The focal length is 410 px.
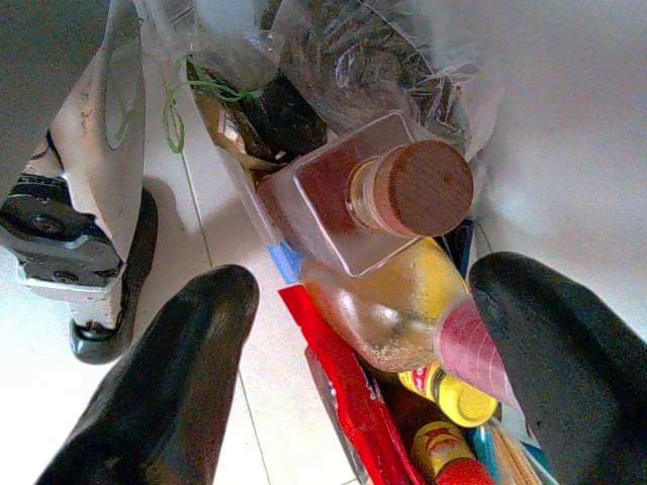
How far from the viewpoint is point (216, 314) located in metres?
0.08

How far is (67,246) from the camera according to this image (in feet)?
0.83

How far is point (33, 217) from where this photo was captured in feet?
0.76

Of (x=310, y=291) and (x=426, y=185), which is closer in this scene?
(x=426, y=185)

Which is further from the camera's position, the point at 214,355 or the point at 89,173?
the point at 89,173

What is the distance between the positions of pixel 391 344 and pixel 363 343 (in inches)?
0.63

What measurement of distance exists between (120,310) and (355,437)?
396 mm

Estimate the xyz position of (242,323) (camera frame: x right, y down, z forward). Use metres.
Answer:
(-0.018, 0.019, 0.088)

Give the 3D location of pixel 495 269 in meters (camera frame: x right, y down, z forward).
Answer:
(0.039, 0.007, 0.092)

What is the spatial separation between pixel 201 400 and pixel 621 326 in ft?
0.24

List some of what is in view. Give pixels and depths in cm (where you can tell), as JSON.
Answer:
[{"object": "yellowish bottle", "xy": [394, 303]}, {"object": "wooden lid", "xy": [404, 192], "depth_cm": 11.7}]

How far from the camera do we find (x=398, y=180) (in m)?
0.12

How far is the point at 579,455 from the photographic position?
0.226 feet

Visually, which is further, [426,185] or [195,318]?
[426,185]

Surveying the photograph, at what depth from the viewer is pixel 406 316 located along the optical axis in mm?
192

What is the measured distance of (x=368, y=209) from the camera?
132 millimetres

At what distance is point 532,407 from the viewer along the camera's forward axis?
82 millimetres

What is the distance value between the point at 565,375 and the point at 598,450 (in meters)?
0.01
